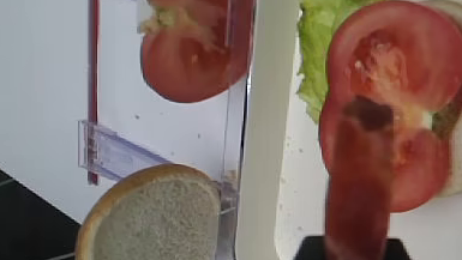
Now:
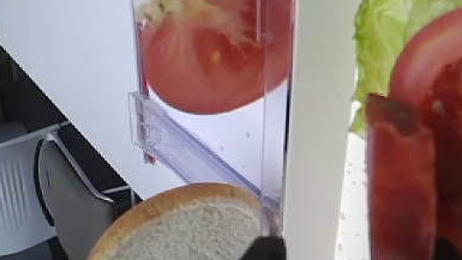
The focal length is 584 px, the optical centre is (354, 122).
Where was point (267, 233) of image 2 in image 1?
[218, 207]
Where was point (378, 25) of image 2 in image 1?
[312, 30]
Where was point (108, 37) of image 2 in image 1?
[54, 78]
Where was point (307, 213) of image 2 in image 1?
[258, 177]
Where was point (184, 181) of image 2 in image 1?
hidden
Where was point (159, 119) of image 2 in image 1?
[109, 138]
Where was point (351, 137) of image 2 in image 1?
[289, 117]
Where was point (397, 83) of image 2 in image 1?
[332, 53]
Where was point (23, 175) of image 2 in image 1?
out of view
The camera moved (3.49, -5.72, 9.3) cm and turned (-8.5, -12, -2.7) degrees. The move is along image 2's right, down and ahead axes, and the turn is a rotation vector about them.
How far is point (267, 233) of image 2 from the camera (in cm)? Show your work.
Same point in image 1: (218, 207)
Lens distortion: small
With the camera's turn undone = (218, 207) rotated by (8.5, 12, 2.7) degrees = (342, 115)
Shift in y = 115 - 233 = -118 px
Pixels from centre = 115 - 122 = -7 px
Depth = (focal length * move down - pixels from centre * move ahead) / shift = (584 * (-5.72) - (-7) * 9.3) / (-118) = (-3340.48 - (-65.1)) / (-118) = -3275.38 / (-118) = 27.8 cm
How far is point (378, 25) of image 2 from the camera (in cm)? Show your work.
Same point in image 1: (312, 30)
Lens distortion: small
With the camera's turn undone = (312, 30) rotated by (8.5, 12, 2.7) degrees = (443, -62)
Shift in y = -62 - 25 = -87 px
Pixels from centre = -62 - 122 = -184 px
Depth = (focal length * move down - pixels from centre * move ahead) / shift = (584 * (-5.72) - (-184) * 9.3) / (-87) = (-3340.48 - (-1711.2)) / (-87) = -1629.28 / (-87) = 18.7 cm
